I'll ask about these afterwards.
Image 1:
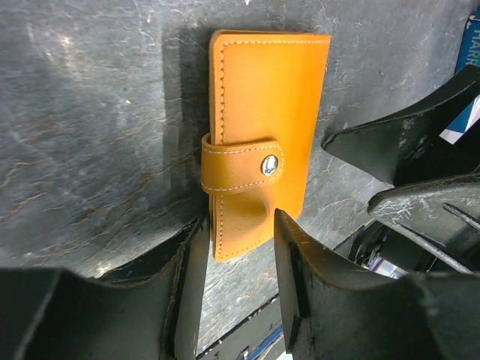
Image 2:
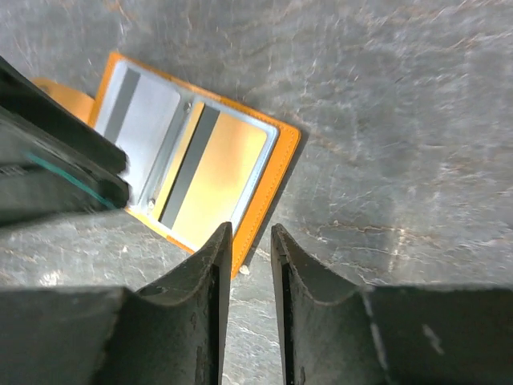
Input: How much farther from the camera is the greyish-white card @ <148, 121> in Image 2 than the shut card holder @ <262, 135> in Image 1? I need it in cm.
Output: 8.6 centimeters.
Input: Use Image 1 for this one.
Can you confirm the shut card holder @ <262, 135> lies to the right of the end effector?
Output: Yes.
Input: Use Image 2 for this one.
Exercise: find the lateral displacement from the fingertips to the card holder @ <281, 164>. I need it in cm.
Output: 1.9 centimeters to the right.
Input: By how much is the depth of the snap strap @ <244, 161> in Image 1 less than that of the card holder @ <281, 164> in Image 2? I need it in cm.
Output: 6.6 centimeters.
